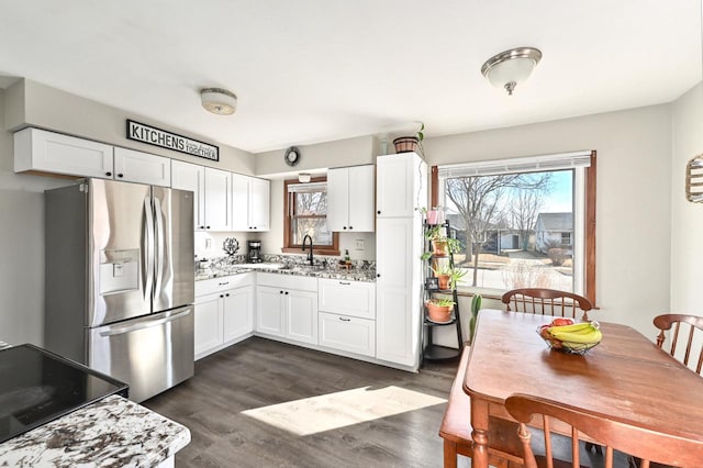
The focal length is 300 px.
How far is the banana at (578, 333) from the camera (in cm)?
145.3
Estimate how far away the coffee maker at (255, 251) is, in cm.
436.7
